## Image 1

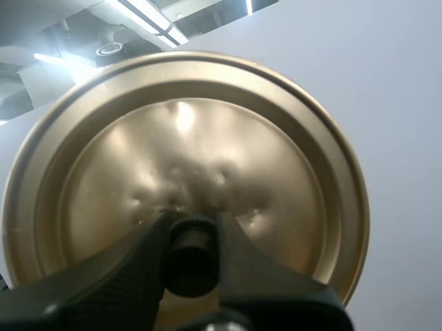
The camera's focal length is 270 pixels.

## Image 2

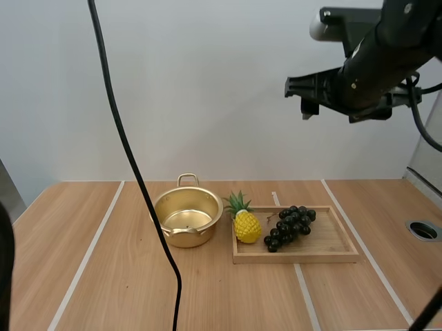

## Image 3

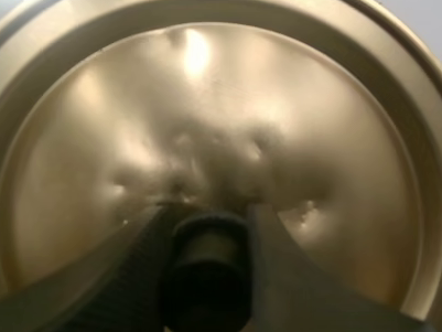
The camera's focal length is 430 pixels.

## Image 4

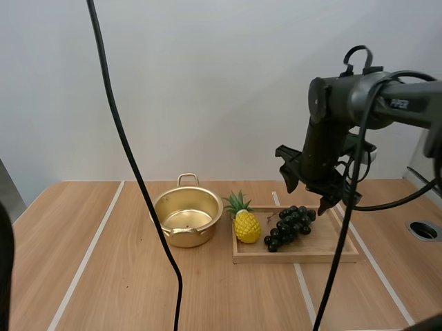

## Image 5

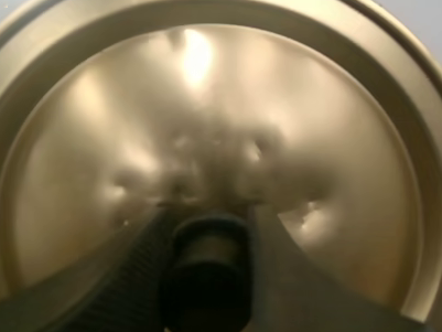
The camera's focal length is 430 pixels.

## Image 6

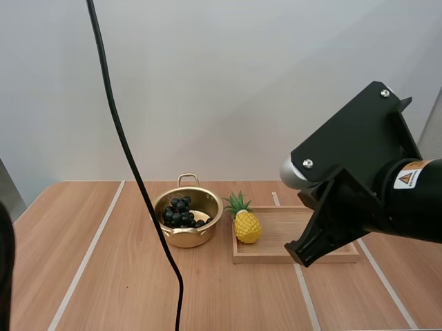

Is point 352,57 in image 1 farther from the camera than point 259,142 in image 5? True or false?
True.
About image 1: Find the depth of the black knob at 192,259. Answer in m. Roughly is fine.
Approx. 0.11 metres.
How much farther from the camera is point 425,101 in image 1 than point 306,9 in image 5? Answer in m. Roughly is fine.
0.18 metres.
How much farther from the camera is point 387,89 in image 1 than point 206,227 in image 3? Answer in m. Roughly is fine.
0.17 metres.
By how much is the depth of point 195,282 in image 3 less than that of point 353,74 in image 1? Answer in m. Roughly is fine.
0.18 metres.
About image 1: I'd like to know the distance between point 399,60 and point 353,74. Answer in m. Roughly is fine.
Approx. 0.05 metres.
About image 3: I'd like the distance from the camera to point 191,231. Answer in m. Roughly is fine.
Approx. 0.13 metres.
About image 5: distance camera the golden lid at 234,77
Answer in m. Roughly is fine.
Approx. 0.13 metres.
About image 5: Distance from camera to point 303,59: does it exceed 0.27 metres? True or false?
False.
